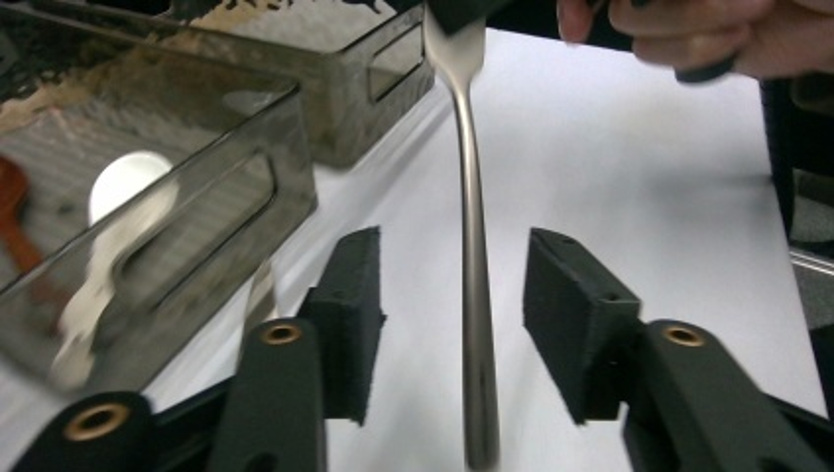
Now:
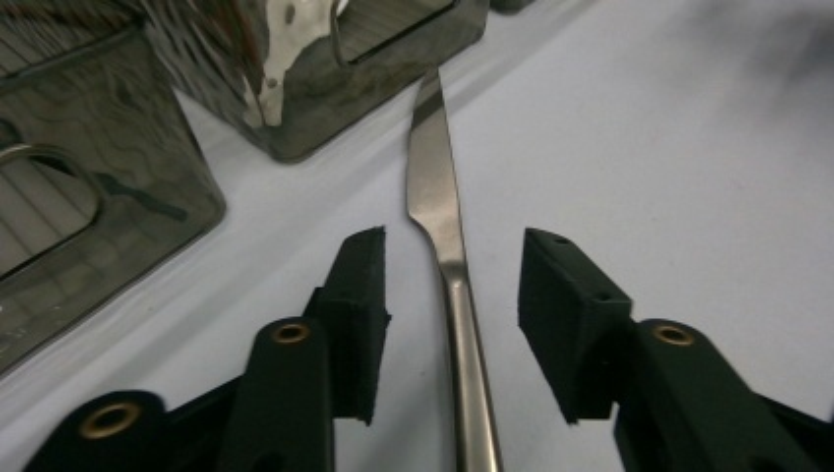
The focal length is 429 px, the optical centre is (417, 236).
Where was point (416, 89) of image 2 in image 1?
[250, 285]
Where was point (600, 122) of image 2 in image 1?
[437, 284]
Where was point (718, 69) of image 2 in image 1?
[538, 198]
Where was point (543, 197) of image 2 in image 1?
[385, 392]
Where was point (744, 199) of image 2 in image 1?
hidden
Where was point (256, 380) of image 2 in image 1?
on the gripper
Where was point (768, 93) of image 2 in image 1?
[581, 216]
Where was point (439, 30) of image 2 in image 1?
[262, 227]
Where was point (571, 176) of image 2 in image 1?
[411, 357]
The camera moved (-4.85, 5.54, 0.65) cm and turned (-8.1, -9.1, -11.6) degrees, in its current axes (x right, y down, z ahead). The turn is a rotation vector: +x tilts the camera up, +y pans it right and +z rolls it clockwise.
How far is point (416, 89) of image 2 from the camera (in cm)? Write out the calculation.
Same point in image 1: (250, 285)
Lens distortion: small
Without the rotation = (250, 285) rotated by (8.1, 9.1, 11.6) degrees = (324, 197)
Disparity in y = 197 − 89 = 108 px
Pixels from centre = 197 − 236 = -39 px
Depth = (focal length × move down − pixels from centre × move ahead) / disparity = (429 × 5.54 − (-39) × 0.65) / 108 = (2376.66 − (-25.35)) / 108 = 2402.01 / 108 = 22.2 cm
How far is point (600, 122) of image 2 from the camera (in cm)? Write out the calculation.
Same point in image 1: (437, 284)
Lens distortion: small
Without the rotation = (437, 284) rotated by (8.1, 9.1, 11.6) degrees = (502, 234)
Disparity in y = 234 − 122 = 112 px
Pixels from centre = 234 − 236 = -2 px
Depth = (focal length × move down − pixels from centre × move ahead) / disparity = (429 × 5.54 − (-2) × 0.65) / 112 = (2376.66 − (-1.3)) / 112 = 2377.96 / 112 = 21.2 cm
